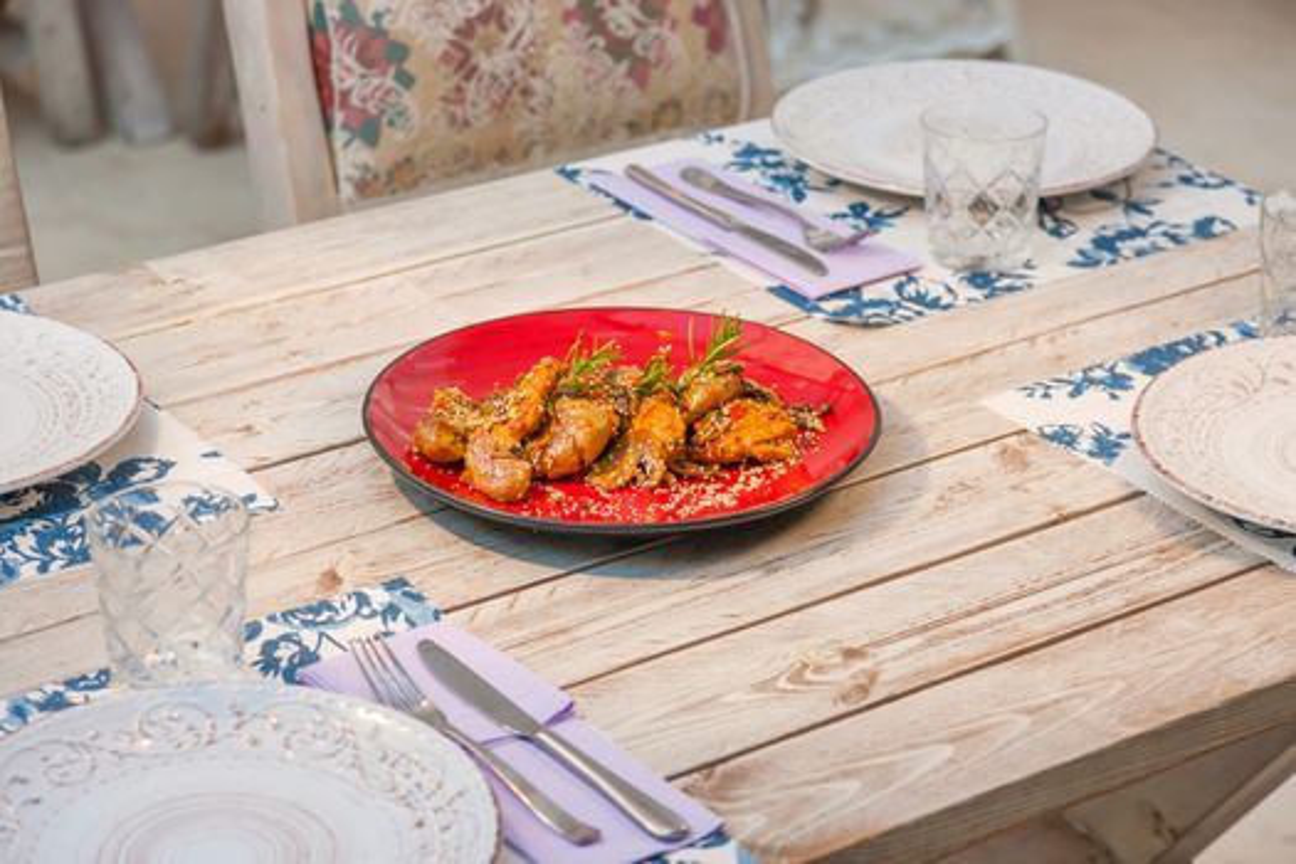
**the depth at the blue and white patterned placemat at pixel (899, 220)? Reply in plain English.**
2.09 metres or so.

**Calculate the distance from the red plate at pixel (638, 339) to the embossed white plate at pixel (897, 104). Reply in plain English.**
The distance is about 0.44 metres.

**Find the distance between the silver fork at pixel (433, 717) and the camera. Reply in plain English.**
That's 1.55 metres.

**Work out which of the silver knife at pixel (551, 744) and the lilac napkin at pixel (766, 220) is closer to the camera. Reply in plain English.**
It looks like the silver knife is nearer.

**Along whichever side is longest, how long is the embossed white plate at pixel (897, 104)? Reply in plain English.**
Looks like 0.25 metres.

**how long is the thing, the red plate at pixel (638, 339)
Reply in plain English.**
Approximately 0.27 metres.

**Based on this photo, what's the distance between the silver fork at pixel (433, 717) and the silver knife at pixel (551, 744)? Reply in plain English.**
About 0.06 metres, straight-line.

